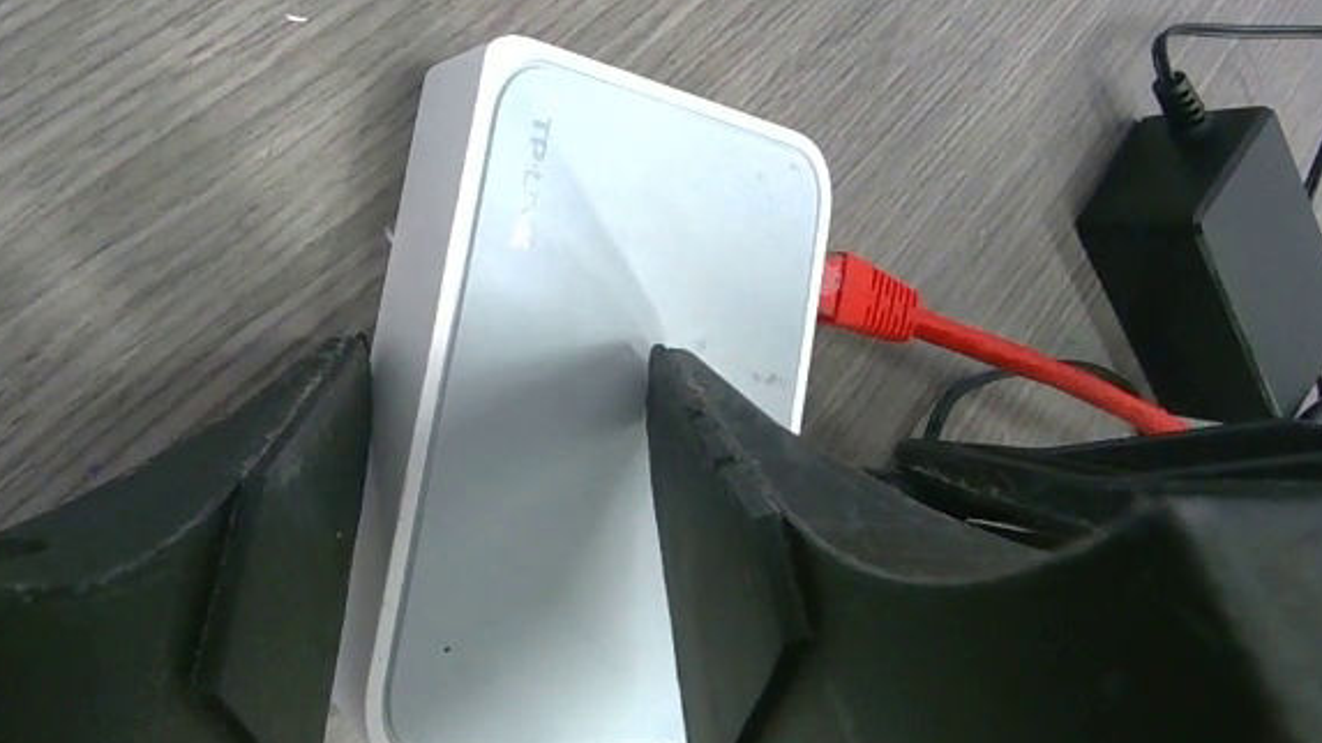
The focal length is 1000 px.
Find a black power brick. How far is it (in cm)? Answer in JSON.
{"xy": [1196, 220], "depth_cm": 22.9}
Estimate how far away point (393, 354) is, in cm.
14.3
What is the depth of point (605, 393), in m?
0.15
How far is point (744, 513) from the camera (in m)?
0.08
